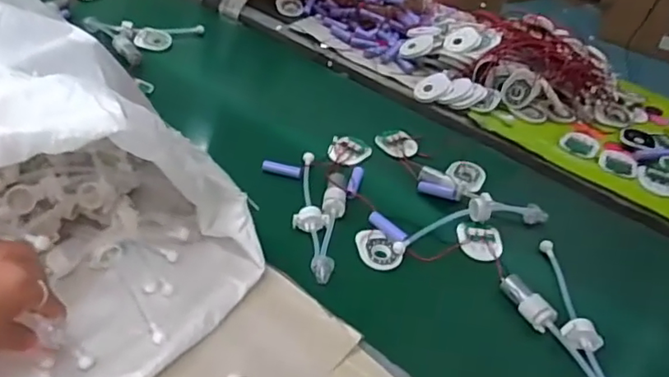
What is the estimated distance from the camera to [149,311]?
53.6 cm

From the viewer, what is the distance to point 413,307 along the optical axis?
0.65 m

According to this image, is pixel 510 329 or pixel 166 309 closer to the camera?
pixel 166 309

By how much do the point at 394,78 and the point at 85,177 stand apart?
538 mm

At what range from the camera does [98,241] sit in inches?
22.31

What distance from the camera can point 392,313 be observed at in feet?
2.14

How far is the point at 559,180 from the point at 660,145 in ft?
0.61

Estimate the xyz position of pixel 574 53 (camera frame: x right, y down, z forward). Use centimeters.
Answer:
(38.2, -21.4, 90.0)

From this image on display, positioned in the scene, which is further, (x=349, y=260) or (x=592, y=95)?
(x=592, y=95)

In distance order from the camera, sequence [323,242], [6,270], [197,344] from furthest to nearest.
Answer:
[323,242] > [197,344] > [6,270]

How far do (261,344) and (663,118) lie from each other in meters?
0.80

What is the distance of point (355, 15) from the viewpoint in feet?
3.43

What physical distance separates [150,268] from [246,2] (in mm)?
711

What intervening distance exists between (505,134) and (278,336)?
1.614ft

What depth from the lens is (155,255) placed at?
0.58 meters

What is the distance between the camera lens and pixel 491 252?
2.127 ft

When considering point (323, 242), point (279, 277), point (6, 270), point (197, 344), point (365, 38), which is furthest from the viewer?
point (365, 38)

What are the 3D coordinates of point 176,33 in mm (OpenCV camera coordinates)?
(-287, -282, 1007)

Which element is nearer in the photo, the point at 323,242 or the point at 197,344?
the point at 197,344

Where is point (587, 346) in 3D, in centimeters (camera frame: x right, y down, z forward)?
(24.7, 15.4, 55.3)

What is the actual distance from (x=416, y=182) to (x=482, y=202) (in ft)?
0.33

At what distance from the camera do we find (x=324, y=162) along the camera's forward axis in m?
0.74

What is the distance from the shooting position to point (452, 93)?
0.89 metres
